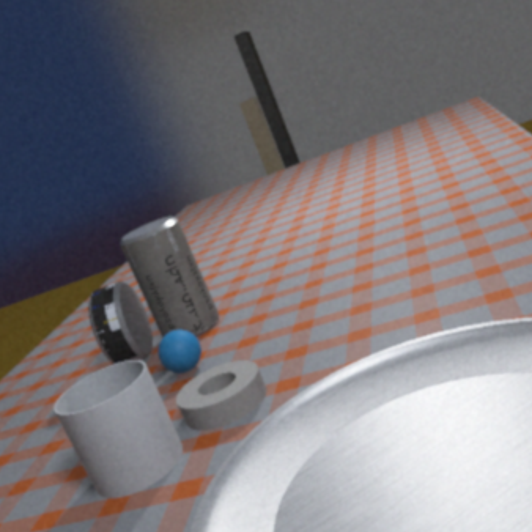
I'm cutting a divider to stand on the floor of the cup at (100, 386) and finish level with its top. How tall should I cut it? 6 cm
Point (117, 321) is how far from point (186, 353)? 10 cm
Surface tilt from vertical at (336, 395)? 67°
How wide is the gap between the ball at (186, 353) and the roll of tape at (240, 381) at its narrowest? 5 cm
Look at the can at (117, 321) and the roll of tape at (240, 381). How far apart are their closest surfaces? 14 cm
